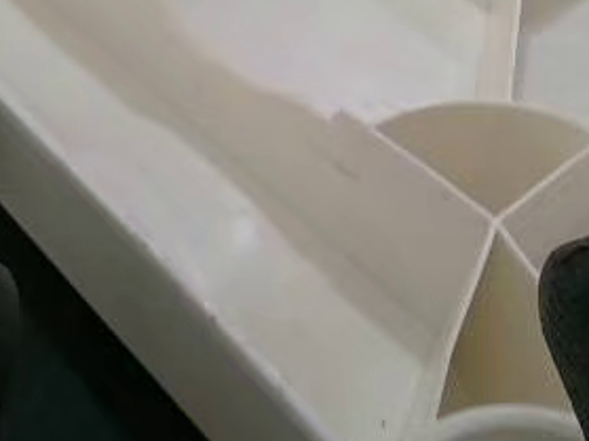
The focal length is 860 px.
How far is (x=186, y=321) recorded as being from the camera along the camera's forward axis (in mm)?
129

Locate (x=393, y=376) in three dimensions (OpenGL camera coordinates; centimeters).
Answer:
(1.7, -2.7, -15.2)

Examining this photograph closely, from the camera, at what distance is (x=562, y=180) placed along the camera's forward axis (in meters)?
0.146

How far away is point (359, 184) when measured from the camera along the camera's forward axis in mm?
158

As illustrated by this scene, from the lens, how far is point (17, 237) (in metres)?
0.171

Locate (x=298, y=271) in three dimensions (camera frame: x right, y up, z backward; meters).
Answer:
(0.001, -0.010, -0.165)

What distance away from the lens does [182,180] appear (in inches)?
7.10

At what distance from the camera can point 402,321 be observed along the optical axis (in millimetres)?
158

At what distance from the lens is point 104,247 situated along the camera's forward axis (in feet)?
0.457

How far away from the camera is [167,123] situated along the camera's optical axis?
0.192m

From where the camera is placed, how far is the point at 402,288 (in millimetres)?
158

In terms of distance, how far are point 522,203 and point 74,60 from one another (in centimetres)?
11.8

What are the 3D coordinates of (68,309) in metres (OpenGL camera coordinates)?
(-0.043, -0.017, -0.160)
